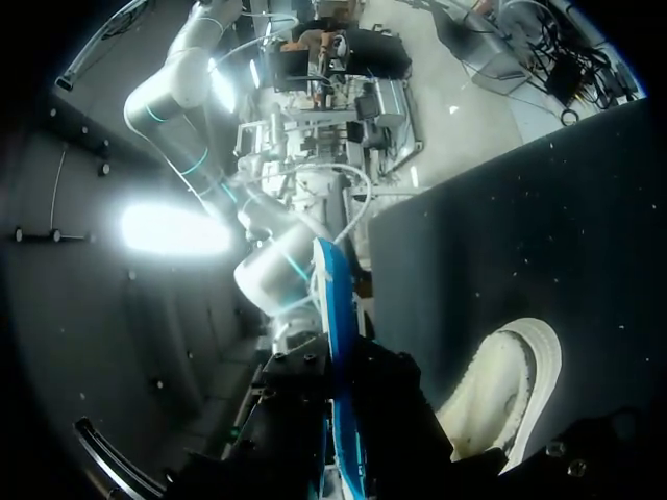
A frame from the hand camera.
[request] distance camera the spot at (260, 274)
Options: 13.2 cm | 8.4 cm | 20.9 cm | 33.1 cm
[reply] 33.1 cm
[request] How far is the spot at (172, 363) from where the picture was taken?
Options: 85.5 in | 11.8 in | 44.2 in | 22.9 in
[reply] 85.5 in
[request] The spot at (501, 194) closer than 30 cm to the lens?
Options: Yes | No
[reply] Yes
